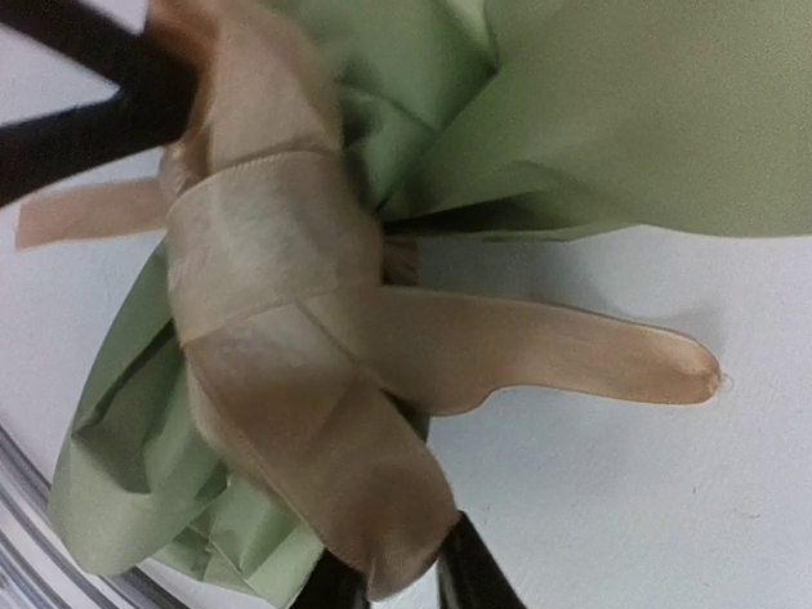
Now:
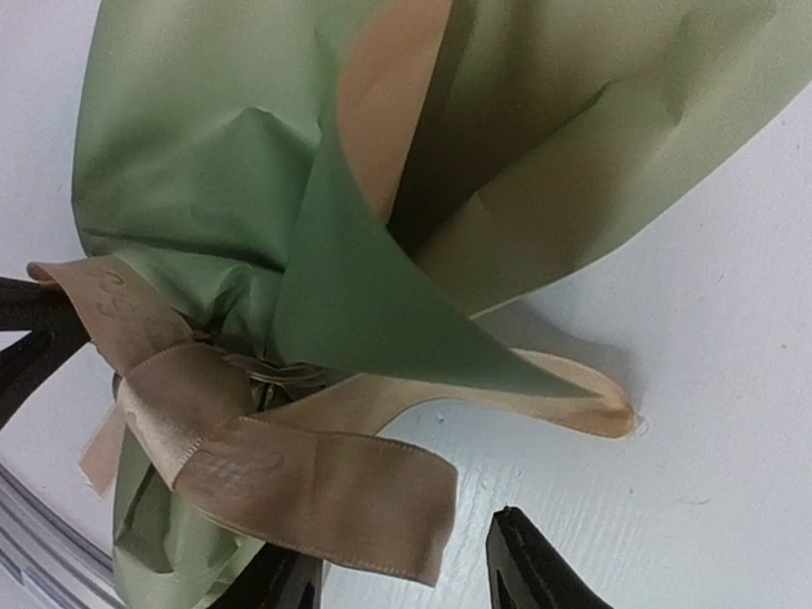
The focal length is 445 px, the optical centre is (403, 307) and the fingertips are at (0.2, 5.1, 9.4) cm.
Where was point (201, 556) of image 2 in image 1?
[191, 483]
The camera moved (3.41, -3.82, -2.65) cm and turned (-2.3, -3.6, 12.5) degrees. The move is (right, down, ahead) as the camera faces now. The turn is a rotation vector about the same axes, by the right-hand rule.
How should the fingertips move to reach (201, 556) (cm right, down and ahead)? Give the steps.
In image 1: (191, 483)
Lens distortion: too large to triangulate
Estimated depth ≈ 12.9 cm
Right of the camera ≈ -7.1 cm
Down from the camera ≈ 8.8 cm
Offset = (right, down, depth) - fingertips = (-7.1, 8.8, 12.9) - (0.2, 5.1, 9.4) = (-7.3, 3.7, 3.5) cm
Is that point where the fingertips would close? no
